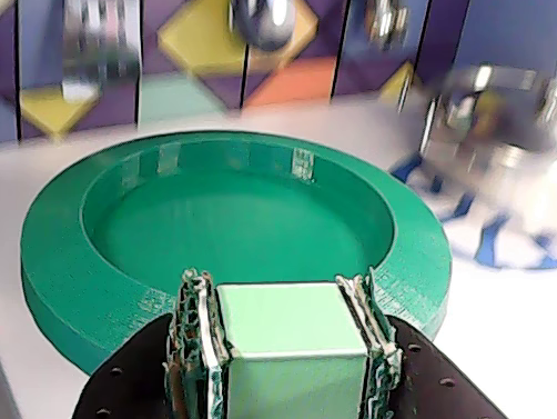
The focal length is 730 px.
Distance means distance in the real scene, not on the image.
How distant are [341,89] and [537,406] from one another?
9.38 inches

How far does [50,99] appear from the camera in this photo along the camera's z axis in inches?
12.55

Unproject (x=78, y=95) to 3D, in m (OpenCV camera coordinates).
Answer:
(-0.089, -0.051, 0.322)

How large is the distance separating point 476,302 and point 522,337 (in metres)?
0.022

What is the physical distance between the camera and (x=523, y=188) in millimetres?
295

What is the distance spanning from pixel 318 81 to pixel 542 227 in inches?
6.10

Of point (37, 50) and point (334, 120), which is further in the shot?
point (334, 120)

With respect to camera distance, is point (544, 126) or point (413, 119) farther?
point (413, 119)

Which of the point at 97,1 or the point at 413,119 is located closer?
the point at 97,1

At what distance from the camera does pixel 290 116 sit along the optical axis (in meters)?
0.391

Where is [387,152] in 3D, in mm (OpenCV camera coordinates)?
(55, -29, 368)

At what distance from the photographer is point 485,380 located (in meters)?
0.227

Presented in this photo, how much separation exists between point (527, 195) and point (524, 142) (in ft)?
0.078

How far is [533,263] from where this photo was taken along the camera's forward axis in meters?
0.292

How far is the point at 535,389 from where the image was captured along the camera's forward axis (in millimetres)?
226

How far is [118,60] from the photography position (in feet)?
1.012

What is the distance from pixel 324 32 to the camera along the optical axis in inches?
15.08

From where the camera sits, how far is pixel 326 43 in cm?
38.9

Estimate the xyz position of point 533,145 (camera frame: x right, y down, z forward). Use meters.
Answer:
(0.108, -0.027, 0.303)

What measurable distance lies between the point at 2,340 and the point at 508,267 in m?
0.190

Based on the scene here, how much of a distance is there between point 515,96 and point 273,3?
124 millimetres
